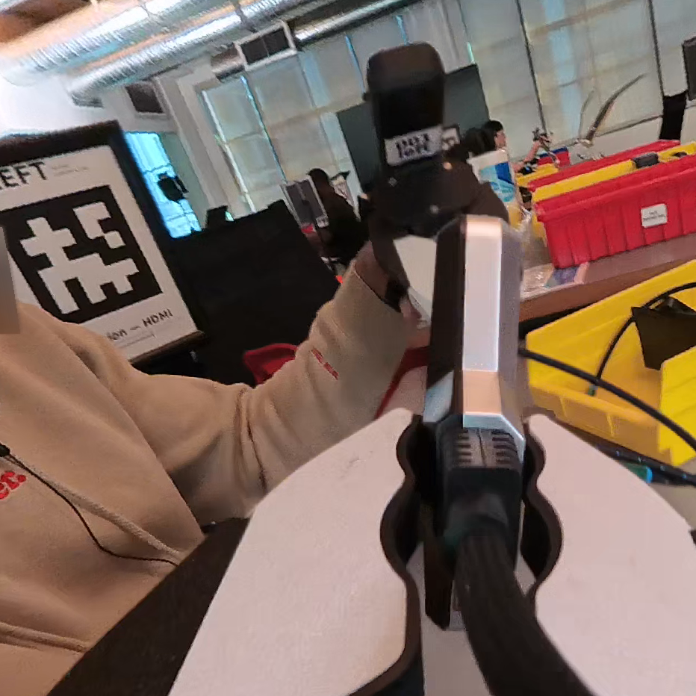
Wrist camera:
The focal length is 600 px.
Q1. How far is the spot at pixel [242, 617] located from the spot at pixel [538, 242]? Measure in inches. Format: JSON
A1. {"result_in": 57.2}

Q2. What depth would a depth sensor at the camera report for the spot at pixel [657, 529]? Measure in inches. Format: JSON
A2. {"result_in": 3.2}

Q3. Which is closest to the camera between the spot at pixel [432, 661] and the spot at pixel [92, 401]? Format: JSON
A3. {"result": "spot at pixel [432, 661]"}

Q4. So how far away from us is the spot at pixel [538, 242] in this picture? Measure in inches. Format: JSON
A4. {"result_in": 56.0}

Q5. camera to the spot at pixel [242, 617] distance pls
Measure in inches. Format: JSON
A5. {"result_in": 3.0}

